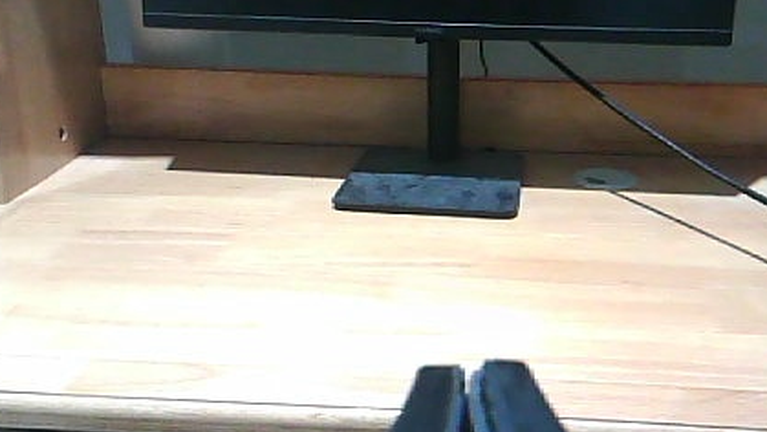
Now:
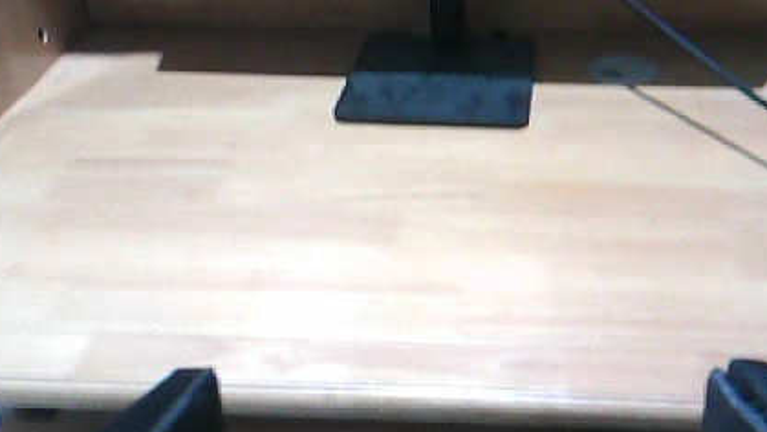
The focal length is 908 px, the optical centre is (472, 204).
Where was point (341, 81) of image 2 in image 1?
[340, 180]
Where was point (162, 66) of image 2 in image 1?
[172, 166]
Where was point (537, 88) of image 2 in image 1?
[525, 190]
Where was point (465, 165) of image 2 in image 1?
[456, 243]
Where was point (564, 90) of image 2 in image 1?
[551, 192]
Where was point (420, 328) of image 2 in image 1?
[408, 363]
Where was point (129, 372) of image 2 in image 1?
[120, 389]
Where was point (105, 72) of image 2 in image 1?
[117, 169]
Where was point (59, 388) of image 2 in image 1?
[49, 403]
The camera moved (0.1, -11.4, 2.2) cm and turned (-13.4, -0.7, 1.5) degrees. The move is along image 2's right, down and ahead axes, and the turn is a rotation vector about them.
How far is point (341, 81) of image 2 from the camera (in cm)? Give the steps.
In image 1: (340, 180)
Lens distortion: small
With the camera's turn undone = (340, 180) rotated by (13.4, 0.7, -1.5) degrees = (344, -34)
Parallax in y = -34 - 81 = -115 px
Pixels from centre = -34 - 204 = -238 px
Depth = (focal length * move down - pixels from centre * move ahead) / parallax = (908 * (-11.4) - (-238) * 2.2) / (-115) = (-10351.2 - (-523.6)) / (-115) = -9827.6 / (-115) = 85.5 cm
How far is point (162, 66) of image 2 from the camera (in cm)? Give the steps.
In image 1: (172, 166)
Lens distortion: small
With the camera's turn undone = (172, 166) rotated by (13.4, 0.7, -1.5) degrees = (170, -44)
Parallax in y = -44 - 66 = -110 px
Pixels from centre = -44 - 204 = -248 px
Depth = (focal length * move down - pixels from centre * move ahead) / parallax = (908 * (-11.4) - (-248) * 2.2) / (-110) = (-10351.2 - (-545.6)) / (-110) = -9805.6 / (-110) = 89.1 cm
